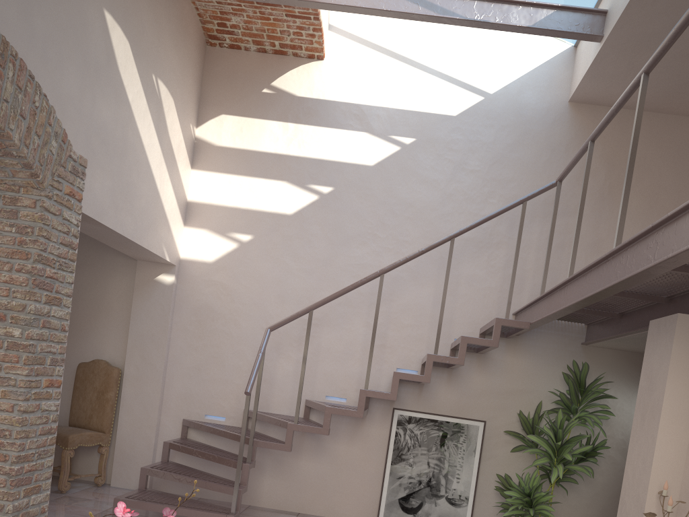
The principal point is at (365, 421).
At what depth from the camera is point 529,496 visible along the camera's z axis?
521 centimetres

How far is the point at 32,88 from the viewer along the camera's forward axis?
11.2ft

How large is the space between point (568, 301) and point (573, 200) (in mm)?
2313

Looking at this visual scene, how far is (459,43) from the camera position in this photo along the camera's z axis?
18.9 feet

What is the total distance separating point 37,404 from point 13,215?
3.81ft

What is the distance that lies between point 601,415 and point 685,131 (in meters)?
2.79

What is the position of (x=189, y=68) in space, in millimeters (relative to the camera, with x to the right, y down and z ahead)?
(-1599, -3213, 5550)

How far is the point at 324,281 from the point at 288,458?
177cm

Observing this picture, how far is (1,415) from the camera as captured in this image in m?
3.76

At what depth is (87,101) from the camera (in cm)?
401

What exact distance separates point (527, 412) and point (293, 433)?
7.64 ft

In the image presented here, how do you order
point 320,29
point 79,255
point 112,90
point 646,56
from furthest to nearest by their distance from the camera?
point 79,255 > point 320,29 > point 646,56 > point 112,90

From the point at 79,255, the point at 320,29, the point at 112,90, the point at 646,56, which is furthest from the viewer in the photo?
the point at 79,255

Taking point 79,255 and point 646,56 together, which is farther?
point 79,255

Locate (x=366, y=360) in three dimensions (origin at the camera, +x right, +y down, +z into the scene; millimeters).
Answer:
(12, -597, 5966)

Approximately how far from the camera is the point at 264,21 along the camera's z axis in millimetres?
5506

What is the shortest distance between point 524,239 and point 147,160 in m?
3.43

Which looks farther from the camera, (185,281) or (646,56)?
(185,281)

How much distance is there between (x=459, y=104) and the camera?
5797mm

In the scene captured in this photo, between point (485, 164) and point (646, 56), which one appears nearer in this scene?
point (646, 56)

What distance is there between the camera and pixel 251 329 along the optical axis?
600cm

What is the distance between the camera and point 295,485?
19.9ft

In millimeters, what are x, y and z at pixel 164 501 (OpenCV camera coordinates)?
(-1599, 640, 4860)
